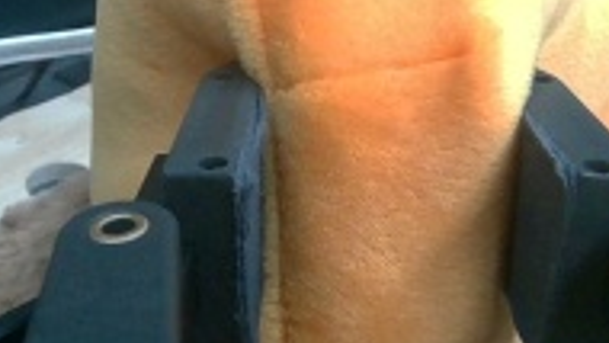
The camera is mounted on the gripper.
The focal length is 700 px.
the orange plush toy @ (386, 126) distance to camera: 3.4 in
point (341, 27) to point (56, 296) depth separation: 1.0 in
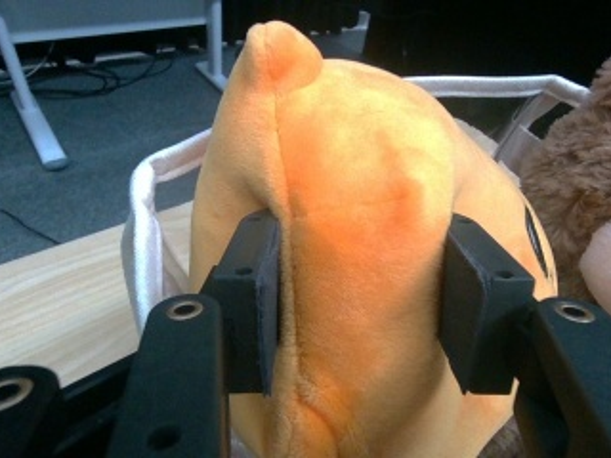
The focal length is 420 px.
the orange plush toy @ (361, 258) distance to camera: 3.4 in
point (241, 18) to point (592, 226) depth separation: 75.2 in
